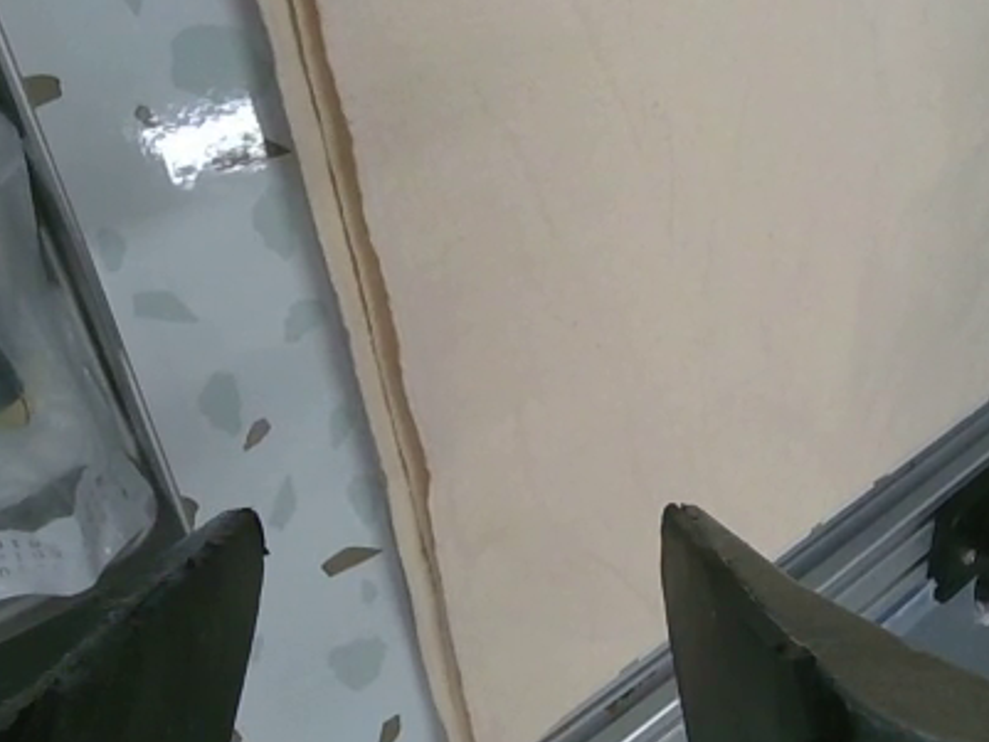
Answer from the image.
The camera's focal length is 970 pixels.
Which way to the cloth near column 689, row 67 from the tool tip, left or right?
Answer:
Right.
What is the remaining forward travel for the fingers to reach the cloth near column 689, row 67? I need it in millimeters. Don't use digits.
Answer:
One hundred fifty-eight millimetres.
